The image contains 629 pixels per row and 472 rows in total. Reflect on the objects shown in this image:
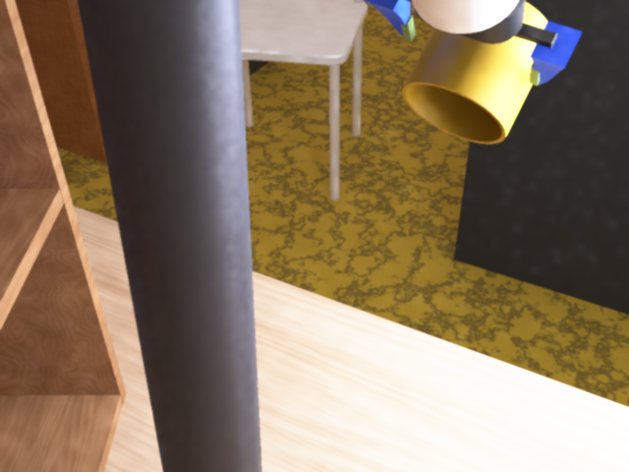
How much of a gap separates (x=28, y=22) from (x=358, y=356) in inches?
70.03

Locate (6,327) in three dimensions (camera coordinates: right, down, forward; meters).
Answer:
(-0.287, 0.085, 0.657)

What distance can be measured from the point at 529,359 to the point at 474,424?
0.97 meters

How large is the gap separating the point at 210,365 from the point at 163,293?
43 mm

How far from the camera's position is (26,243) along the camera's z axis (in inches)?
19.86

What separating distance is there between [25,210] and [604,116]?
1.26 meters

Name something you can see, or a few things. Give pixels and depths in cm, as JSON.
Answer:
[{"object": "mug", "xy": [473, 79], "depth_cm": 50.3}]

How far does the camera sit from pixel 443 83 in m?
0.51

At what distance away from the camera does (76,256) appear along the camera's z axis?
60.2cm

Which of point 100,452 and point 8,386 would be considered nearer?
point 100,452

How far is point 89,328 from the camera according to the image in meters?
0.66

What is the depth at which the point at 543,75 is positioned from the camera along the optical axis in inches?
19.72

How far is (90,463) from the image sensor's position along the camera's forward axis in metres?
0.65

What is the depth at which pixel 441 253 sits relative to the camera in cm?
191.0

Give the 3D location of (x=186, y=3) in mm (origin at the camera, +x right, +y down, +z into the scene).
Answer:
(-39, -70, 213)

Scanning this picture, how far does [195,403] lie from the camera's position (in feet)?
1.02

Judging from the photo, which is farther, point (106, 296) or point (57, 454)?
point (106, 296)

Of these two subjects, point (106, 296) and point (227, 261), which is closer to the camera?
point (227, 261)
